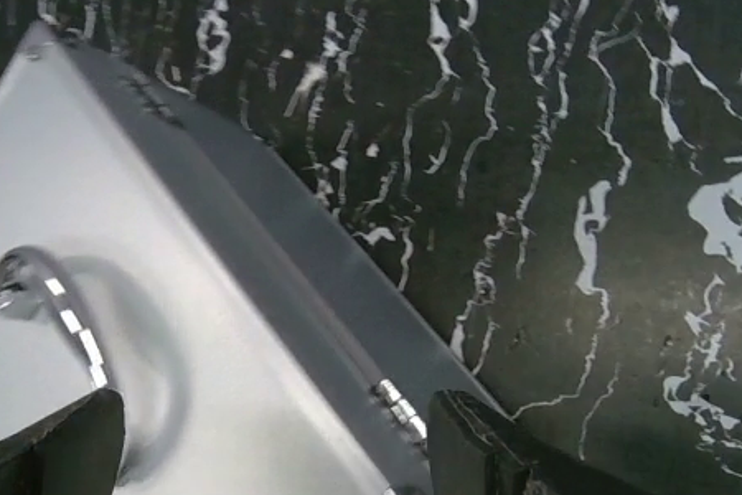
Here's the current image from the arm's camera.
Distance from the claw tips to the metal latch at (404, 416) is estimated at 68 mm.
